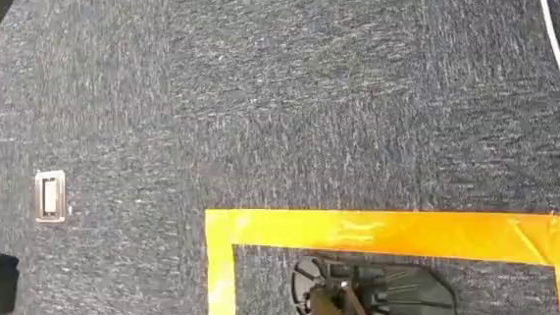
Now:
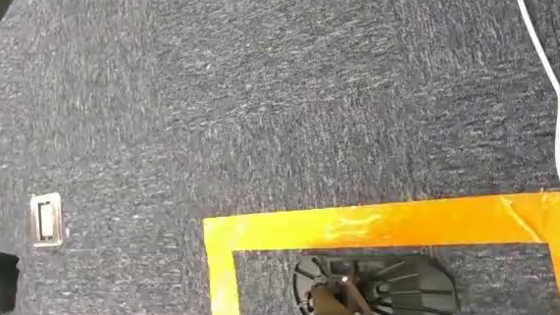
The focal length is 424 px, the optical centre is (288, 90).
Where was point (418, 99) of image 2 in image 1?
[432, 109]
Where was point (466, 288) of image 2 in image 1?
[466, 304]
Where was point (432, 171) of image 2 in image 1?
[440, 183]
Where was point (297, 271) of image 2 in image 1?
[296, 270]
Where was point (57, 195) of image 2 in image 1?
[62, 173]
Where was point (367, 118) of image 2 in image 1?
[378, 123]
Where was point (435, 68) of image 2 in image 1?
[453, 78]
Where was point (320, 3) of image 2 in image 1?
[339, 2]
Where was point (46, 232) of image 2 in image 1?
[49, 208]
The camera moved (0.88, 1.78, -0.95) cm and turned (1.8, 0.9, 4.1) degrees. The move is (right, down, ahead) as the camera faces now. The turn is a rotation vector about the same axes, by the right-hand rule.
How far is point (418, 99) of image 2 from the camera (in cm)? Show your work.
Same point in image 1: (432, 109)
Lens distortion: small
Corrected for the turn = (432, 109) rotated by (-1.8, -0.9, -4.1) degrees = (426, 112)
Shift in y = 112 - 99 = 13 px
Pixels from centre = 112 - 90 = 22 px
Depth = (focal length * move down - pixels from centre * move ahead) / shift = (424 * 1.78 - 22 * (-0.95)) / 13 = (754.72 - (-20.9)) / 13 = 775.62 / 13 = 59.7 cm
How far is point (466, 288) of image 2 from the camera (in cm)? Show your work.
Same point in image 1: (466, 304)
Lens distortion: small
Corrected for the turn = (466, 304) rotated by (-1.8, -0.9, -4.1) degrees = (476, 306)
Shift in y = 306 - 288 = 18 px
Pixels from centre = 306 - 90 = 216 px
Depth = (focal length * move down - pixels from centre * move ahead) / shift = (424 * 1.78 - 216 * (-0.95)) / 18 = (754.72 - (-205.2)) / 18 = 959.92 / 18 = 53.3 cm
